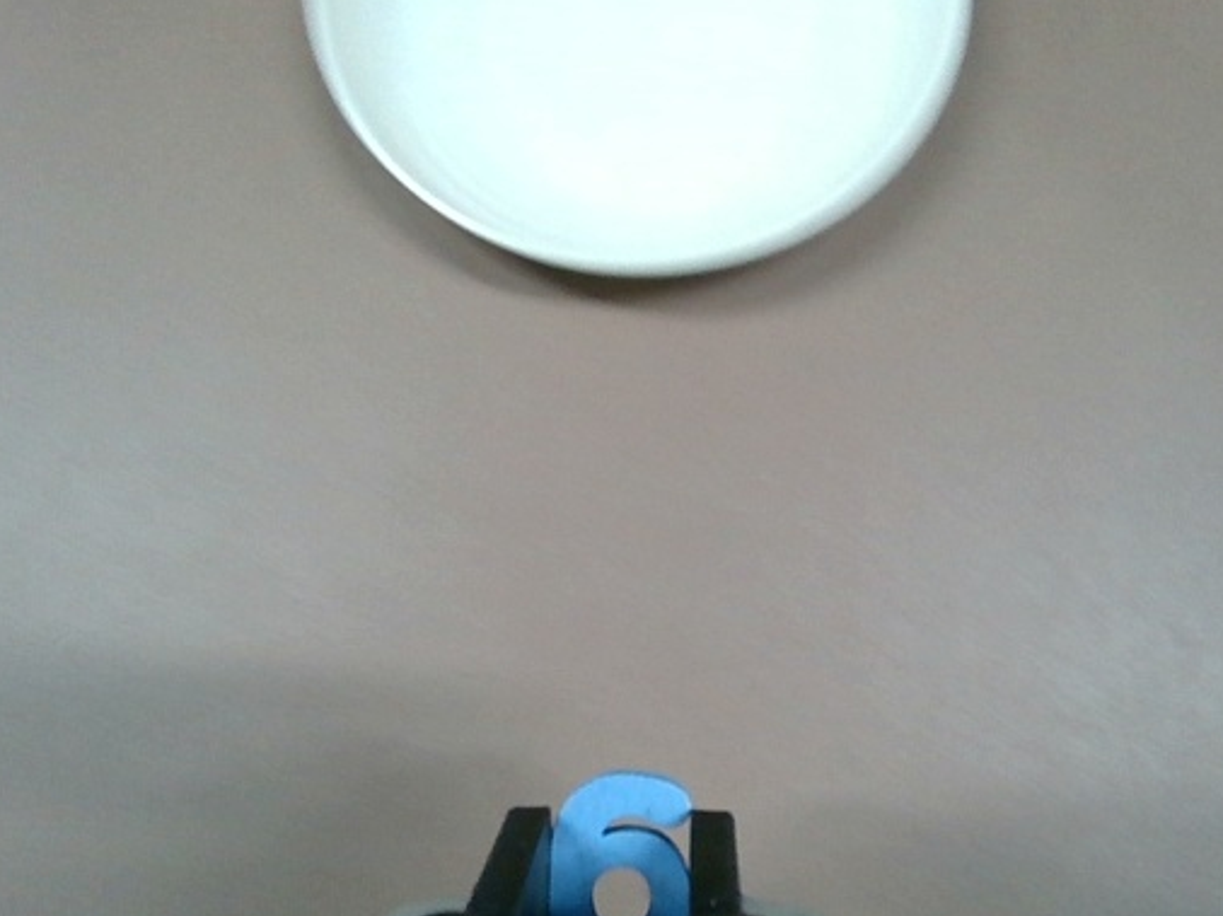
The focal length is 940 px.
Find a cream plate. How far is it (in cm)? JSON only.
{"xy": [612, 112], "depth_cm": 28.8}
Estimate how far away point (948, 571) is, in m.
0.280
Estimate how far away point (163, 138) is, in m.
0.298
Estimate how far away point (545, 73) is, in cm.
28.8
